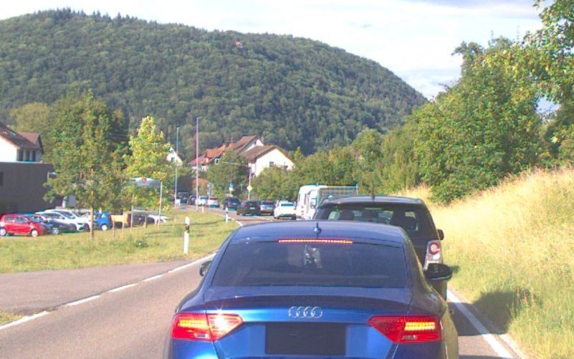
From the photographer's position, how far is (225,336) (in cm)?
654

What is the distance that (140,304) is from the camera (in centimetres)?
1777

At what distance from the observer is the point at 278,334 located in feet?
21.7

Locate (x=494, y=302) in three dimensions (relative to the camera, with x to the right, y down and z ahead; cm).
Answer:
(307, 173, 1693)

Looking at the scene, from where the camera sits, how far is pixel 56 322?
592 inches

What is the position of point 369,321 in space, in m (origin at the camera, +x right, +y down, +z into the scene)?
(0.46, 0.76, 6.45)

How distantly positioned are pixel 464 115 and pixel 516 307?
4204 cm

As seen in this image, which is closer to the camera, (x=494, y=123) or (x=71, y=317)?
(x=71, y=317)

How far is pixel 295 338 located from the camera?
658cm

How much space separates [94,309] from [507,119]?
41.7 m

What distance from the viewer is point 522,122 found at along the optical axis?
56.4 metres

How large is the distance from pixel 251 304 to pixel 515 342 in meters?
7.30

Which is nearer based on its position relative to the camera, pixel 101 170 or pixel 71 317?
pixel 71 317

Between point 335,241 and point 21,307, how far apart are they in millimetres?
11531

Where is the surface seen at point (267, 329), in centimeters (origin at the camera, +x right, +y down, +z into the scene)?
(-10, 78, 636)

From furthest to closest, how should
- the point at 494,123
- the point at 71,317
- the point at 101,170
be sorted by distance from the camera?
the point at 101,170 → the point at 494,123 → the point at 71,317

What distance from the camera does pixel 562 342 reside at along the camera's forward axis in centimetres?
1136

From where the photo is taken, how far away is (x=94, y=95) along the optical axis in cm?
5884

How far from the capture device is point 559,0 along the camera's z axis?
2582 cm

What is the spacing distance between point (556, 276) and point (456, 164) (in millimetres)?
44800

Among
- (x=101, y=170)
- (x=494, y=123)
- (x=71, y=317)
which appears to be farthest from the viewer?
(x=101, y=170)

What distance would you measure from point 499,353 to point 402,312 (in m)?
5.80
